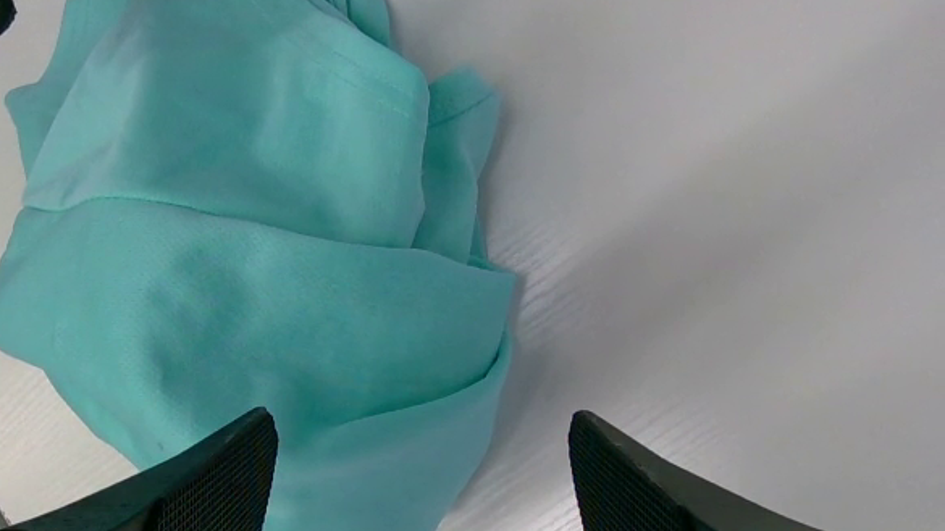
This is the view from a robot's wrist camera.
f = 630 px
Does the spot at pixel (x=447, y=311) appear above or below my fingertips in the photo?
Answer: above
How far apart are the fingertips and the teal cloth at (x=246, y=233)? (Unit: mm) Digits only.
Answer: 83
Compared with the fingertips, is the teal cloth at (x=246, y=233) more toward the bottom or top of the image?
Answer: top
